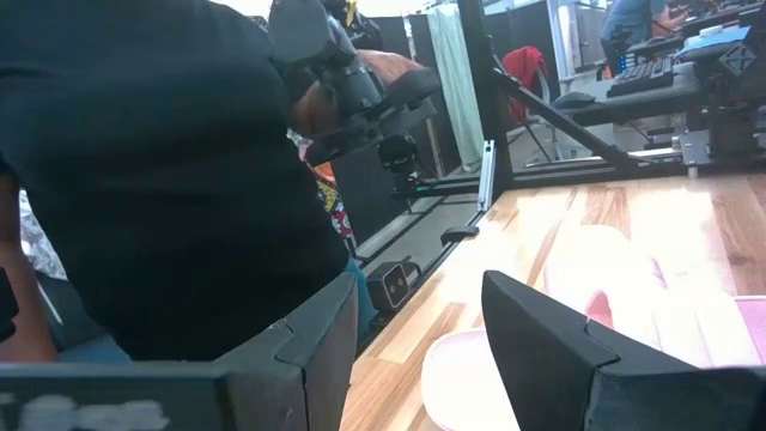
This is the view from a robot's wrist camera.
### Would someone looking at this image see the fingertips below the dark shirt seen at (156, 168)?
Yes

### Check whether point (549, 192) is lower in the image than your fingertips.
No

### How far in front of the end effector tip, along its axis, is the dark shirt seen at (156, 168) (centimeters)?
Roughly 26.3 cm

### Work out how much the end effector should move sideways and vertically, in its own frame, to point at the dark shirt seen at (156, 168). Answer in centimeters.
Left: 22.8 cm, down: 2.9 cm

